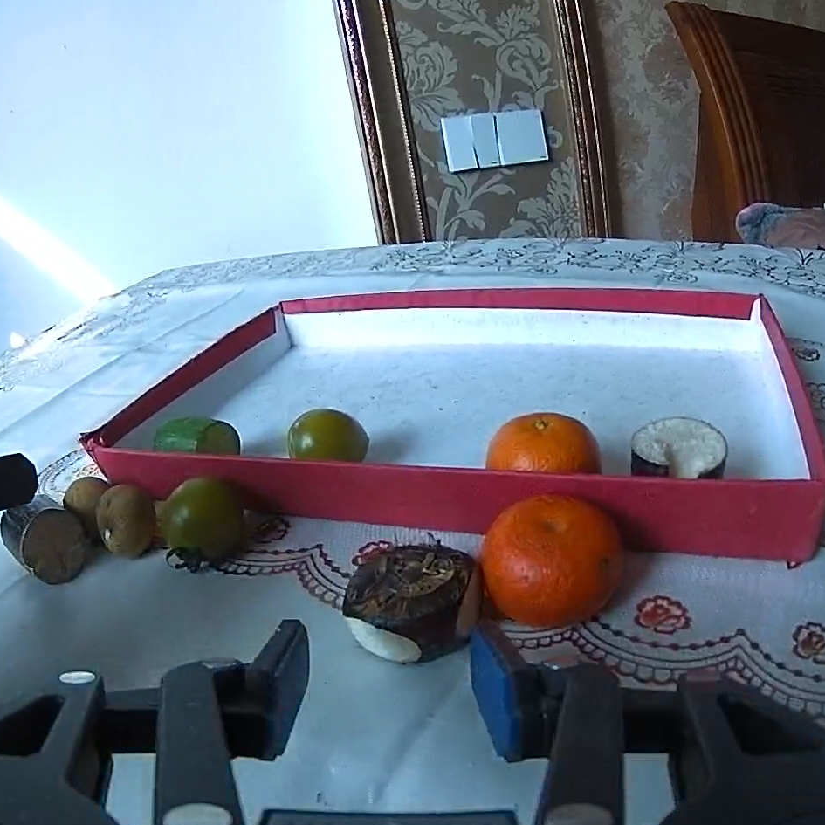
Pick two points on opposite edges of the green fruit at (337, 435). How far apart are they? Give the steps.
True span ~ 3.5 cm
Edges: (287, 434), (367, 436)
Span in pixels = sqrt((367 - 287)**2 + (436 - 434)**2) = 80 px
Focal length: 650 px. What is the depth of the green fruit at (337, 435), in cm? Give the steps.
Distance from the camera = focal length * true span / span in pixels = 650 * 3.5 / 80 = 28.4 cm
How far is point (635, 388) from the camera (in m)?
0.31
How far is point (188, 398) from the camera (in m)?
0.37
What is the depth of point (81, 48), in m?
0.77
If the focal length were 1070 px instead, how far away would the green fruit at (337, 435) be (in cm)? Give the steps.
Distance from the camera = focal length * true span / span in pixels = 1070 * 3.5 / 80 = 46.8 cm
